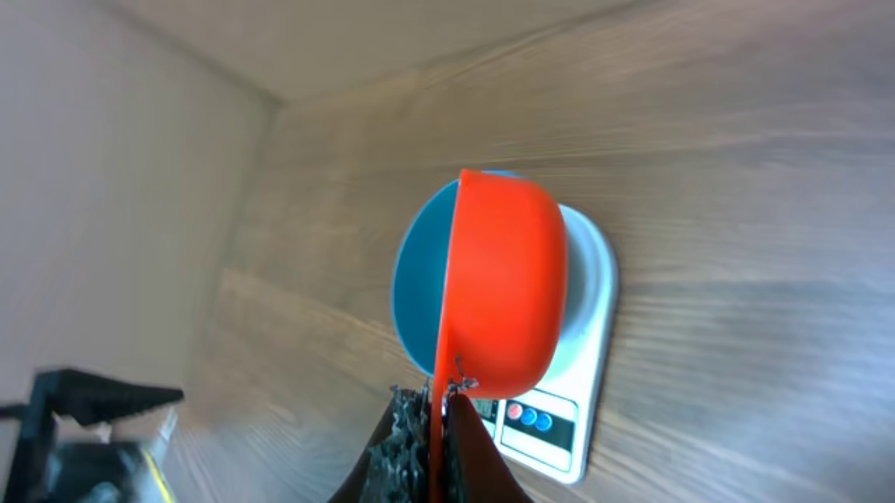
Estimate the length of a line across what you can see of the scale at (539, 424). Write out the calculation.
Real size ≈ 18.8 cm
Opposite edges: (519, 460), (610, 250)
Size in pixels = √((610 - 519)² + (460 - 250)²) = 229 px
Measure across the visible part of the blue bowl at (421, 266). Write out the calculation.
Real size ≈ 13.5 cm
Opposite edges: (409, 355), (429, 200)
Size in pixels = √((429 - 409)² + (355 - 200)²) = 156 px
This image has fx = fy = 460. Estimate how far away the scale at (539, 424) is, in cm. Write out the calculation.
Depth = focal length × real size / size in pixels = 460 × 18.8 / 229 = 37.8 cm
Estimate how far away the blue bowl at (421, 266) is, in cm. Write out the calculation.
Depth = focal length × real size / size in pixels = 460 × 13.5 / 156 = 39.8 cm
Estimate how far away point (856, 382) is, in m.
0.260
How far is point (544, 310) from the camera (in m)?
0.105
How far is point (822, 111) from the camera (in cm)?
30.7
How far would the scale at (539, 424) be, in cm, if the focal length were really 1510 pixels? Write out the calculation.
Depth = focal length × real size / size in pixels = 1510 × 18.8 / 229 = 124.0 cm
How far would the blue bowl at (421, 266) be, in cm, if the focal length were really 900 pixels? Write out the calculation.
Depth = focal length × real size / size in pixels = 900 × 13.5 / 156 = 77.9 cm
